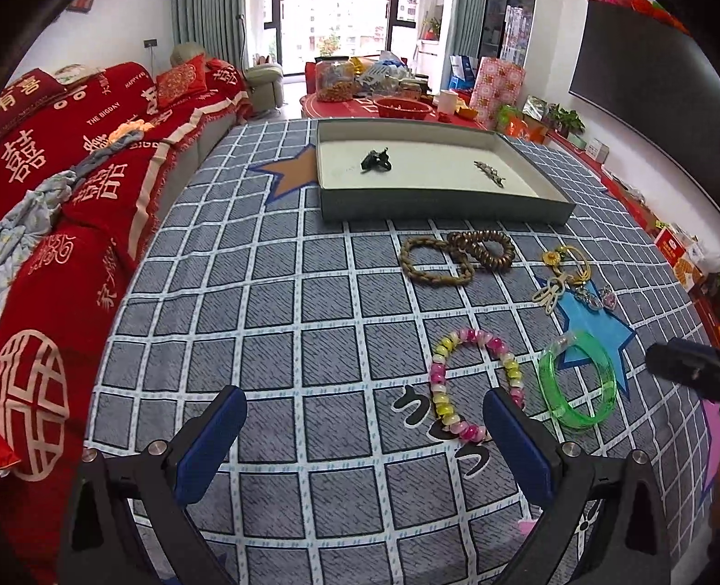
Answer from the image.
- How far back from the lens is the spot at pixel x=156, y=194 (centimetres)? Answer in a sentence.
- The estimated depth of the spot at pixel x=156, y=194 from the camera is 76.0 centimeters.
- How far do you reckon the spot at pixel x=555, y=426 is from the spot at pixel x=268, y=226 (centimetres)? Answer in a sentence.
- The actual distance between the spot at pixel x=555, y=426 and the spot at pixel x=268, y=226 is close to 27.3 centimeters.
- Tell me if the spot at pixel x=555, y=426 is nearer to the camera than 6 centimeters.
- no
